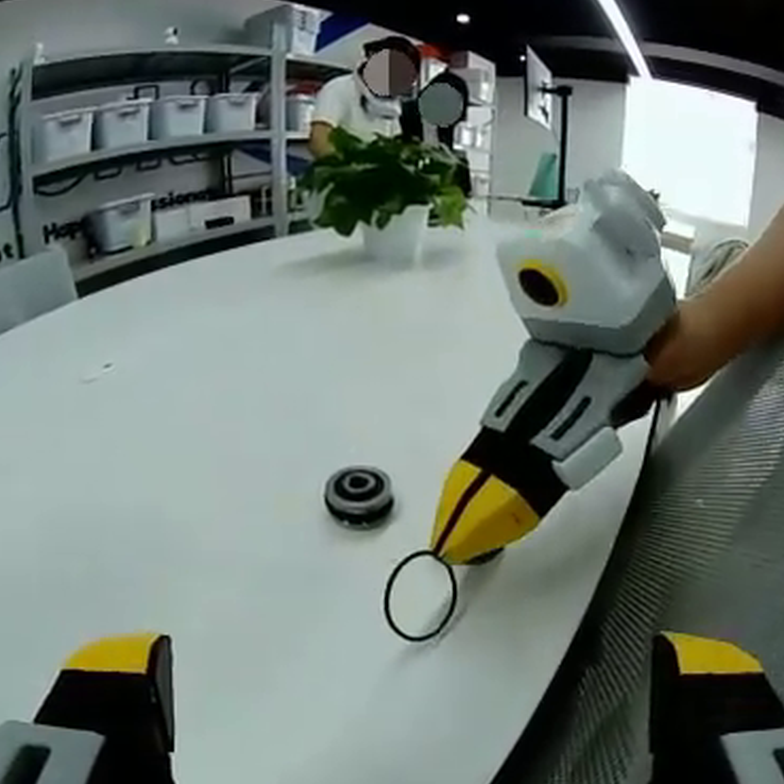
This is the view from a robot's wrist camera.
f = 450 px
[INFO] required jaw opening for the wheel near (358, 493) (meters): 0.044
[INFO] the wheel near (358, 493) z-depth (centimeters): 27.0
